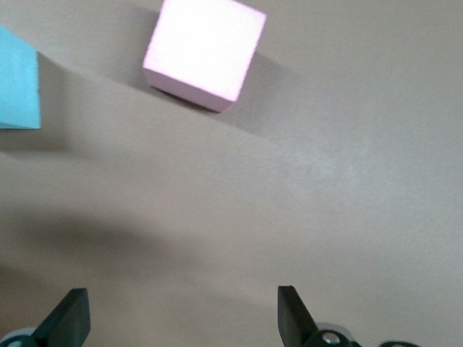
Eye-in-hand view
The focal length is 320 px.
### Shift the hand to face the pink block located at column 207, row 33: how much over and up or down?
a: 1 inch to the right and 6 inches down b: 1 inch to the right and 6 inches up
b: 1 inch to the right and 6 inches up

### How much farther forward along the gripper's axis is the pink block located at column 207, row 33 than the fingertips?
a: 2 inches b: 7 inches c: 4 inches
a: 2 inches

